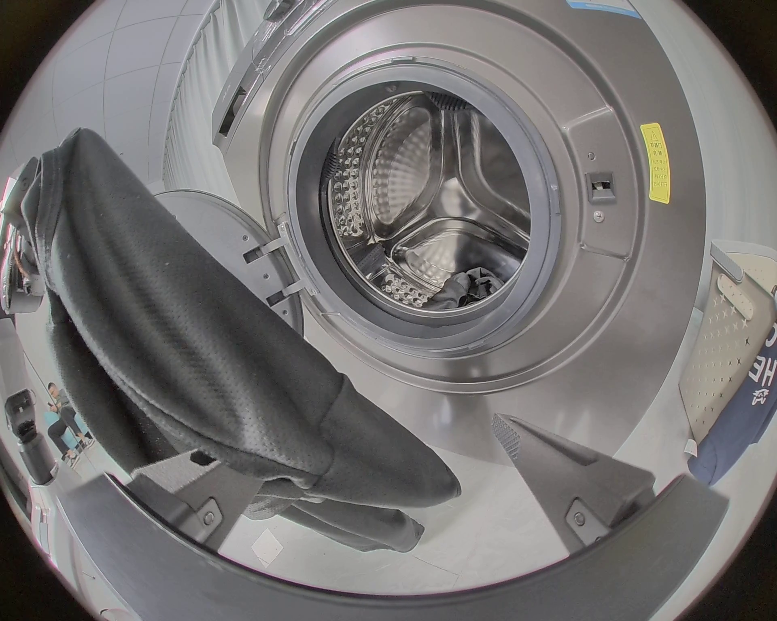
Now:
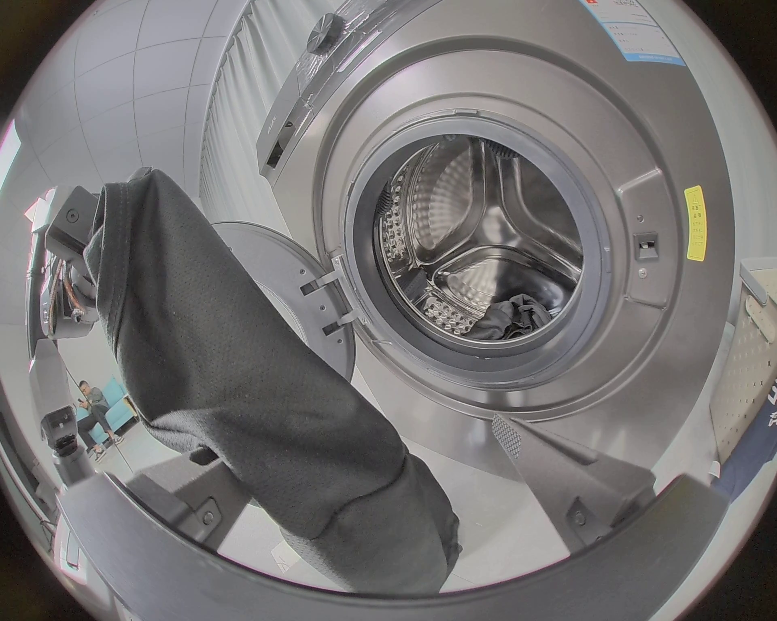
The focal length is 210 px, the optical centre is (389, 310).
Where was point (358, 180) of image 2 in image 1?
[301, 137]
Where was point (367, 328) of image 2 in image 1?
[316, 300]
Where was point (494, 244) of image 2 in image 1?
[452, 216]
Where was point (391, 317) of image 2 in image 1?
[338, 285]
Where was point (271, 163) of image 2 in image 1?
[223, 131]
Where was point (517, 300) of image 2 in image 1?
[474, 273]
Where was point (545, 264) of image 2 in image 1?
[505, 238]
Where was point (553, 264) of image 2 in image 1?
[514, 239]
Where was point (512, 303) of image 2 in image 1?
[469, 276]
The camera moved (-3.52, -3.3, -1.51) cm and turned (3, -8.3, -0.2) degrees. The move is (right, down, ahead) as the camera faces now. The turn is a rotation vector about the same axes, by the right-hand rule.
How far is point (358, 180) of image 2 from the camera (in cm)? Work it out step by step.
In image 1: (301, 137)
Lens distortion: too large to triangulate
Estimated depth ≈ 22.6 cm
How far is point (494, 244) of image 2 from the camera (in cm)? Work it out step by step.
In image 1: (452, 216)
Lens distortion: too large to triangulate
Estimated depth ≈ 42.9 cm
